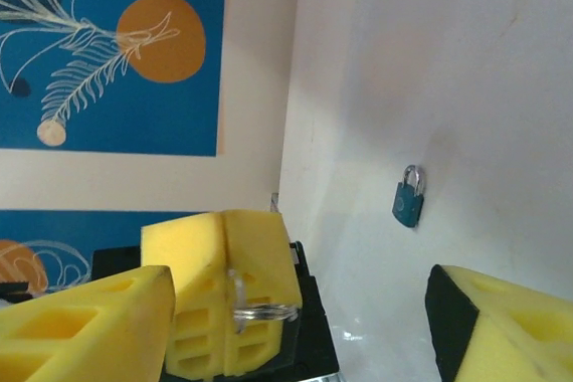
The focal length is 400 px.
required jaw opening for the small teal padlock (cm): 2.0
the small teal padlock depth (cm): 27.4
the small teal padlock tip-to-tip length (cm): 4.2
